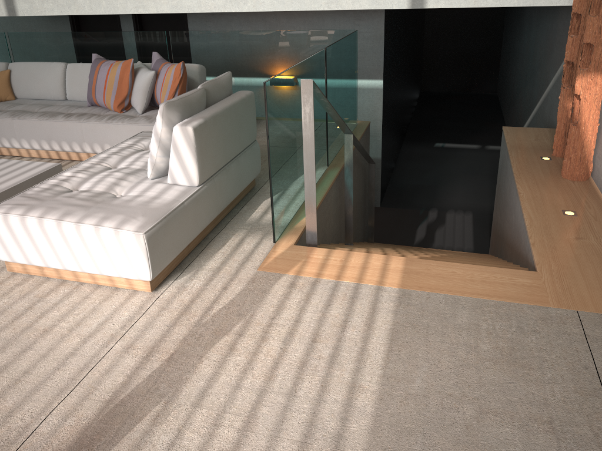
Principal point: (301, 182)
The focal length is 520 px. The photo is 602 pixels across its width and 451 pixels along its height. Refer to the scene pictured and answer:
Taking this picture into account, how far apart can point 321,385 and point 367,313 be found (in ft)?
1.70

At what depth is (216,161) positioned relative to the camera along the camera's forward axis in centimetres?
320

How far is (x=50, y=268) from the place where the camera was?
2.81 m

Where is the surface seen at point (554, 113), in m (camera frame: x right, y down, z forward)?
(2.73, -0.74, 5.59)

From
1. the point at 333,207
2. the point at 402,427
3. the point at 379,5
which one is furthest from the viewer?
the point at 379,5

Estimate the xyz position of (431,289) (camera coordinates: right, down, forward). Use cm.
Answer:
(66, 55, 263)

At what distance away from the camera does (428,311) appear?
2466 mm

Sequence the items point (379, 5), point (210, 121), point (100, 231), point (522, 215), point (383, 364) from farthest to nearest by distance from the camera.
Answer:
point (379, 5) → point (522, 215) → point (210, 121) → point (100, 231) → point (383, 364)

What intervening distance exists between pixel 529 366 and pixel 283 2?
382 cm

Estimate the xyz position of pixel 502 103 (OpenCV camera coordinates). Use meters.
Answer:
(4.53, -1.76, 11.66)

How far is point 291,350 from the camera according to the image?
7.35ft

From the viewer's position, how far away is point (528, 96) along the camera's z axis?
303 inches

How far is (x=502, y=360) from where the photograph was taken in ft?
7.03

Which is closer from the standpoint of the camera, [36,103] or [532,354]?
[532,354]

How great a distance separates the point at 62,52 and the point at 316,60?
13.2 ft

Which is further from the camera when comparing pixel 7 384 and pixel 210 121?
pixel 210 121

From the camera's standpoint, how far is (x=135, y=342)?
233 cm

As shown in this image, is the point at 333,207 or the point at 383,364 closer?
the point at 383,364

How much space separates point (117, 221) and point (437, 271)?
169 centimetres

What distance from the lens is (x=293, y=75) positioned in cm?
325

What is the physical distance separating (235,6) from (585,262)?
3.73 meters

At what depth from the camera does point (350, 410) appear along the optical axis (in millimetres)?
1925

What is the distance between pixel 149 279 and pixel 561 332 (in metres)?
1.94
